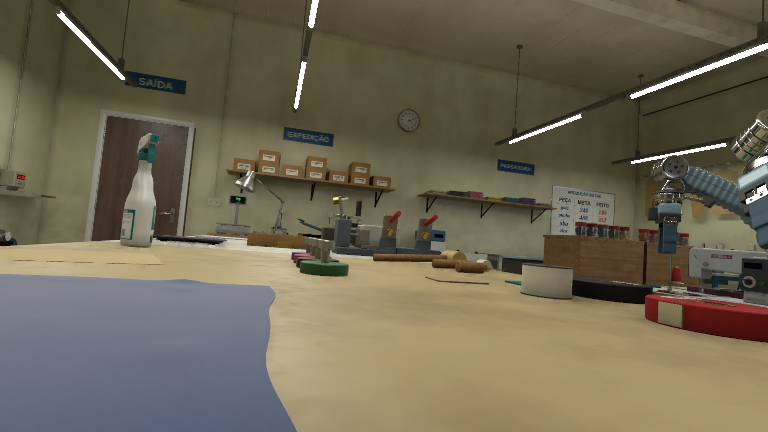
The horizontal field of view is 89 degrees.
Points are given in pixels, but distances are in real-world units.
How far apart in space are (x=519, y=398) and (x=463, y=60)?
5.668 m

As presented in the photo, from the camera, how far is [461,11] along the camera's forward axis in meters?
4.200

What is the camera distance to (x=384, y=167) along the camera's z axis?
500.9cm

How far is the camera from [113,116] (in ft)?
13.561

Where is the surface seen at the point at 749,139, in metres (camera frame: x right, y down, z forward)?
(0.604, -0.126, 0.648)

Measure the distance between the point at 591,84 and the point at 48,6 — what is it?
21.534 feet

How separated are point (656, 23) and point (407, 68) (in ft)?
8.841

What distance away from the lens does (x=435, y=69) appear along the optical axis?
17.244 ft

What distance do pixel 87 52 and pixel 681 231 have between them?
7558 millimetres

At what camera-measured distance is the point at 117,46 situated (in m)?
4.240

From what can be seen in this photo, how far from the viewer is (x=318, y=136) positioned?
4792 millimetres

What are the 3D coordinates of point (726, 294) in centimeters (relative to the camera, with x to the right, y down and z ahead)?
(194.4, 44.6, 222.6)

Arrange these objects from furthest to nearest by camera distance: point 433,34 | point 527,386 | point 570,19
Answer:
point 433,34 > point 570,19 > point 527,386

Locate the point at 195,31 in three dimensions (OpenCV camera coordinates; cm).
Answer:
(-214.4, -209.9, 446.0)

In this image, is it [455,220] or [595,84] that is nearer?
[455,220]

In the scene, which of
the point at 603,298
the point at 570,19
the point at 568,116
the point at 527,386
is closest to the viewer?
the point at 527,386

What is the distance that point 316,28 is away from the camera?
4784 millimetres

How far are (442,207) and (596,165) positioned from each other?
2616mm

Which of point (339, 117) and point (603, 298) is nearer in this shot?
point (603, 298)

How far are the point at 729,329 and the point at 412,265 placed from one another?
76.9cm

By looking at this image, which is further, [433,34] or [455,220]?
[455,220]

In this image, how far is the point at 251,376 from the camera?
0.164 m

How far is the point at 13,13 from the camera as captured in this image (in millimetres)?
3335
